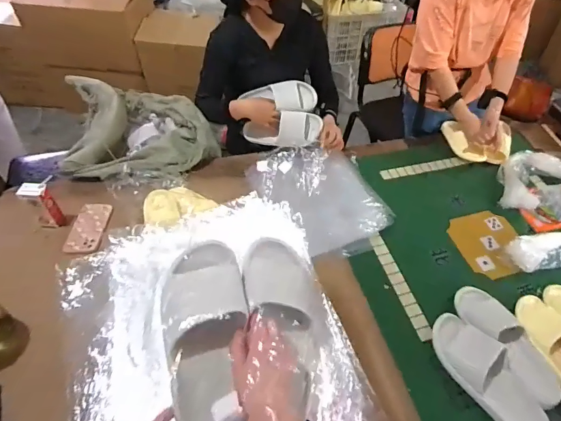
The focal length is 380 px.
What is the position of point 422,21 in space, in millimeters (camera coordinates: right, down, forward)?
(484, -642, 1206)

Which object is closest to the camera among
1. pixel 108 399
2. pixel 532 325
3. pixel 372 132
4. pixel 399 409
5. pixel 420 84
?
pixel 108 399

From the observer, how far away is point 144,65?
90.47 inches

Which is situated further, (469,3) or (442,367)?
(469,3)

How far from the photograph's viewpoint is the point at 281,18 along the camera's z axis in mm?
1197

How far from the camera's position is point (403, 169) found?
52.92 inches

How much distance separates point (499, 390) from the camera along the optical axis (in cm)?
82.1

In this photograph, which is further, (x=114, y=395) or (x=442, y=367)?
(x=442, y=367)

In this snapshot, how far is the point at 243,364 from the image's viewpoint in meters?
0.516

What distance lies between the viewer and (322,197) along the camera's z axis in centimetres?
118.0

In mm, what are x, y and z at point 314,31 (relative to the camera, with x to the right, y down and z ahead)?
(122, -617, 1270)

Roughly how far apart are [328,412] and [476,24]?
125.4 cm

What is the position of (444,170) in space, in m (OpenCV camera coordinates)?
(0.606, -0.147, 1.337)

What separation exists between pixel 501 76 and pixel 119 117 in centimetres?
137.2

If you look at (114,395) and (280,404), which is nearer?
(280,404)

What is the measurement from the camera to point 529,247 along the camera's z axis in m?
1.070

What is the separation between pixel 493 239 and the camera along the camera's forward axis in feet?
3.676

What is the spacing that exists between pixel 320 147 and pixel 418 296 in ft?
1.822

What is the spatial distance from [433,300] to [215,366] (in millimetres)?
637

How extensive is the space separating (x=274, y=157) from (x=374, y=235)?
0.396 metres

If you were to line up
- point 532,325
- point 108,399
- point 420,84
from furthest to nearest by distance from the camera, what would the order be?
point 420,84 → point 532,325 → point 108,399

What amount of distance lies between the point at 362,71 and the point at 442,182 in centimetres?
96.1

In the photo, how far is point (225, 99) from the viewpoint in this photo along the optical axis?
4.549 ft
